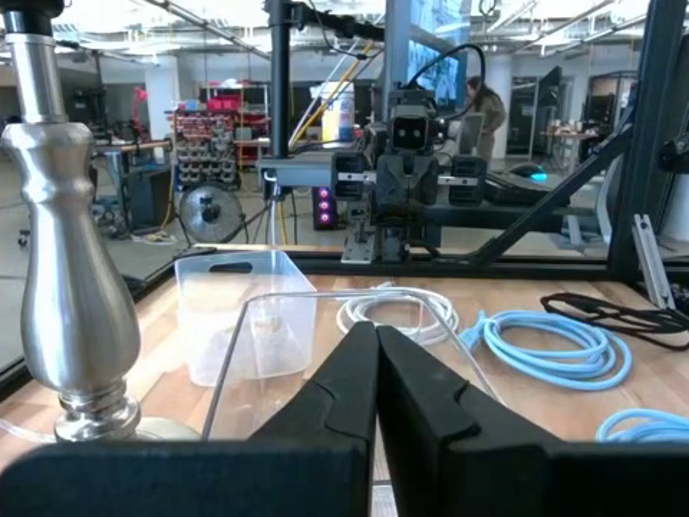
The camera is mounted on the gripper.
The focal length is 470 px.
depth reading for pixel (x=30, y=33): 21 cm.
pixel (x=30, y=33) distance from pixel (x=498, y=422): 25 cm.
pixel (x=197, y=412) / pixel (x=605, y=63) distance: 419 cm.
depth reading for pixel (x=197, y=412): 36 cm.
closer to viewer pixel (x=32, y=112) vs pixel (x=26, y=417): Pixel (x=32, y=112).
